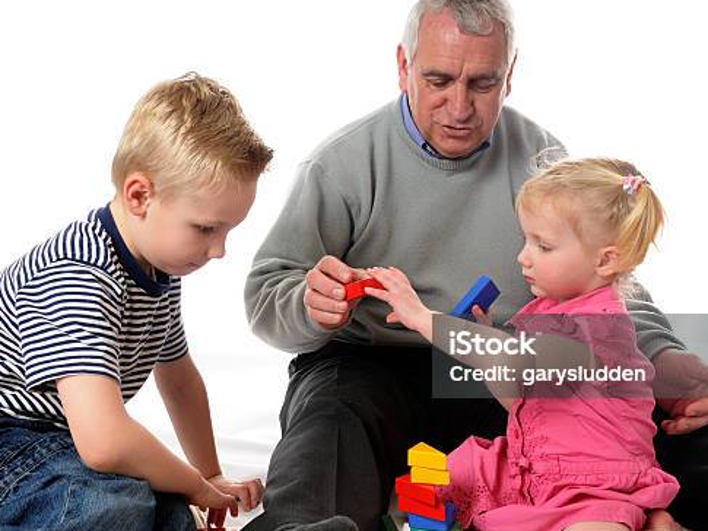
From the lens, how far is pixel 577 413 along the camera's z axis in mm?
1844

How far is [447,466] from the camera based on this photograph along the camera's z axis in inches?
76.0

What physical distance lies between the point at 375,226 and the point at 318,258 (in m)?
0.12

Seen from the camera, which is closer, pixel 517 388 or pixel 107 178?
pixel 517 388

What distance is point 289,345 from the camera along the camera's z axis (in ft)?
6.95

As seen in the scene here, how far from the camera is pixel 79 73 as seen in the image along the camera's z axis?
118 inches

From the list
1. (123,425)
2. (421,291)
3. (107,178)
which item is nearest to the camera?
(123,425)

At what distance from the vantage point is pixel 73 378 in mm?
1617

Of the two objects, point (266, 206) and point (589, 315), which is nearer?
point (589, 315)

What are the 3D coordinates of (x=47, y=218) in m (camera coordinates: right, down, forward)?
(-0.74, -0.11, 2.96)

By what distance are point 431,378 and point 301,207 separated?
0.37 metres

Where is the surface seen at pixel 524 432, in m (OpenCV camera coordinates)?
(0.26, 0.26, 1.89)

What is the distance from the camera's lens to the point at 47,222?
9.70ft

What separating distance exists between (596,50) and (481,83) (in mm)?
1107

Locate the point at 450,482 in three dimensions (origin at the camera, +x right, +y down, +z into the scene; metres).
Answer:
(0.15, 0.34, 1.93)

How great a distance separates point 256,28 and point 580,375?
151 centimetres

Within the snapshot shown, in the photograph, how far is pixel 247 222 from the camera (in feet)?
10.0

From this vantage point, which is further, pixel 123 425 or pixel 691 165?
pixel 691 165

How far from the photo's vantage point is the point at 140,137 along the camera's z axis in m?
1.71

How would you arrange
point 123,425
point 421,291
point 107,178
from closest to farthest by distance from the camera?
point 123,425
point 421,291
point 107,178

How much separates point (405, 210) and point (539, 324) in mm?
412

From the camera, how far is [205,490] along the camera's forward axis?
1.78 meters

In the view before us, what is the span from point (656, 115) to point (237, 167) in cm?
169
